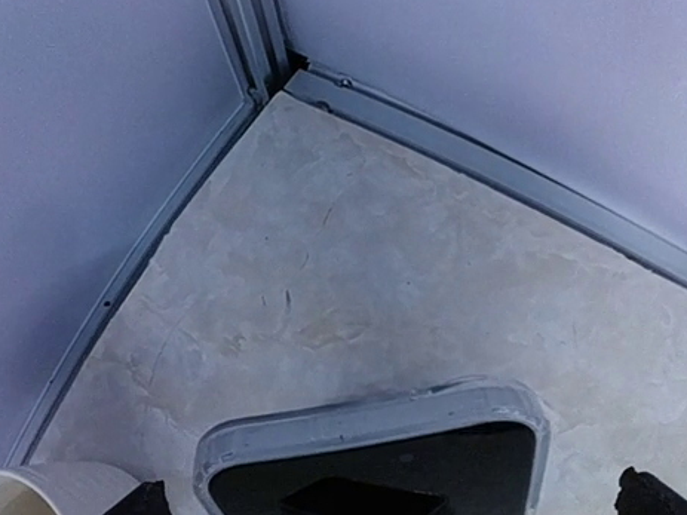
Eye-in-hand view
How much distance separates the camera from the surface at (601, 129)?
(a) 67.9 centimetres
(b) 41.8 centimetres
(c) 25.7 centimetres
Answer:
(c) 25.7 centimetres
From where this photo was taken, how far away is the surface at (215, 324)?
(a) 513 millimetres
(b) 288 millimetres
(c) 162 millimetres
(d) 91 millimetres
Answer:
(b) 288 millimetres
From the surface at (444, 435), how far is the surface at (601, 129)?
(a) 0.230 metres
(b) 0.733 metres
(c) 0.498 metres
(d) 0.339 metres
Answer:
(a) 0.230 metres
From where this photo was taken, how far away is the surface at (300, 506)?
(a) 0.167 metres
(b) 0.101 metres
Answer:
(b) 0.101 metres
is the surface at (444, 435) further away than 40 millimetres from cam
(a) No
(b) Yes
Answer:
(b) Yes
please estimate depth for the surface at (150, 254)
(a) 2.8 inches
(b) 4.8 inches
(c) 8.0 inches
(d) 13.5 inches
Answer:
(d) 13.5 inches
